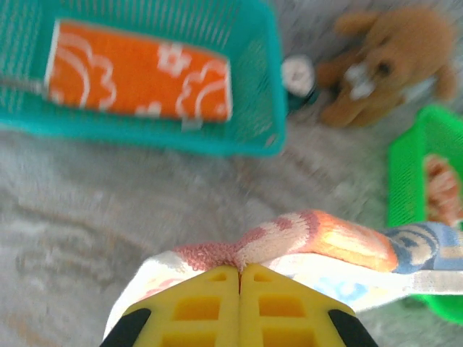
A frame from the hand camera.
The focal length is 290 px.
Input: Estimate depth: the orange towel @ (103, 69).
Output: roughly 39.2 cm
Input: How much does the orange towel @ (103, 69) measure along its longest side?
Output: roughly 24.7 cm
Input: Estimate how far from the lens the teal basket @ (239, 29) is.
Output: roughly 45.9 cm
